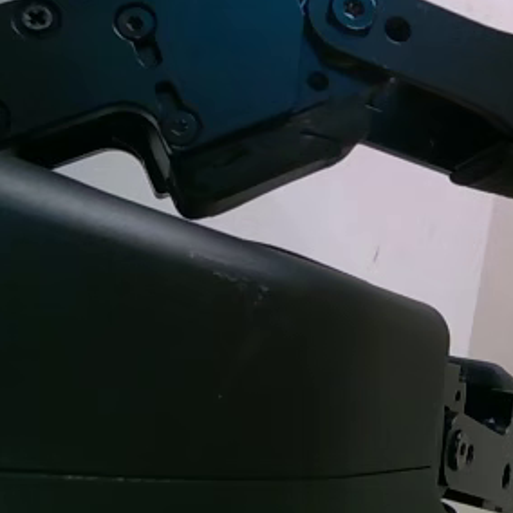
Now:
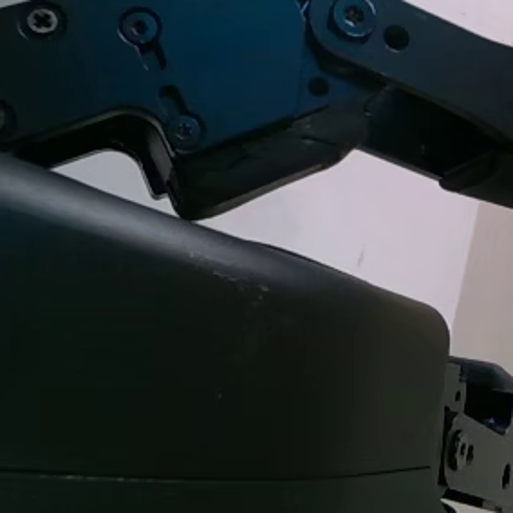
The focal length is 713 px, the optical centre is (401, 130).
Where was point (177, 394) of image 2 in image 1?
on the gripper
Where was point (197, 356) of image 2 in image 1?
on the gripper
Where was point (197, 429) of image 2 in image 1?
on the gripper
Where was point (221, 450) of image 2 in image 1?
on the gripper
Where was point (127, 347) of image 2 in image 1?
on the gripper
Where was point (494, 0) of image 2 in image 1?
out of view
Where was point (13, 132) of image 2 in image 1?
on the gripper
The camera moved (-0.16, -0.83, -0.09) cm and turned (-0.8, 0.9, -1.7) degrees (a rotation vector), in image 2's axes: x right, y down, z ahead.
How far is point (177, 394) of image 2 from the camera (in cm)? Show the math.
Match in image 1: it moves with the camera, so can't triangulate
Depth by eye: about 6.2 cm
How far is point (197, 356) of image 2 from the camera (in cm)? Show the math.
Match in image 1: it moves with the camera, so can't triangulate
Depth by eye: about 6.4 cm
